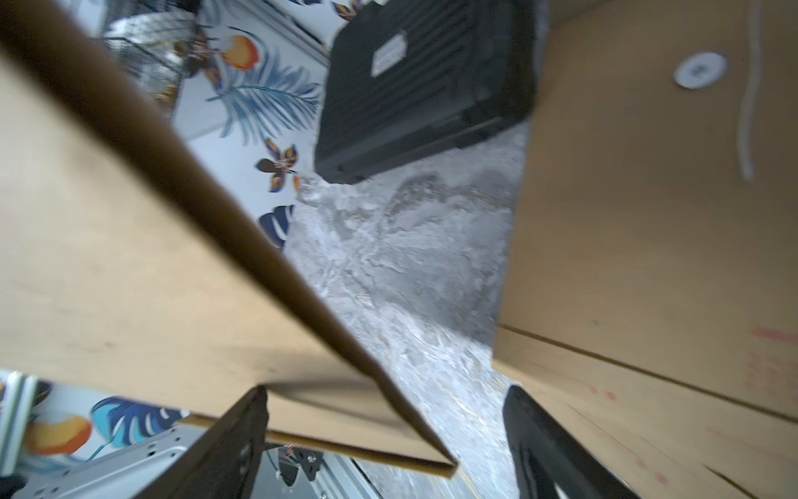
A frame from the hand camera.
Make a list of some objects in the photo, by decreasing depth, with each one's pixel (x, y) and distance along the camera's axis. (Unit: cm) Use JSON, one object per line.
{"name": "black plastic case", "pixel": [408, 80], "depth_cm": 35.1}
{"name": "cardboard box", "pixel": [640, 240], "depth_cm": 21.8}
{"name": "cardboard box", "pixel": [651, 471], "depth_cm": 19.4}

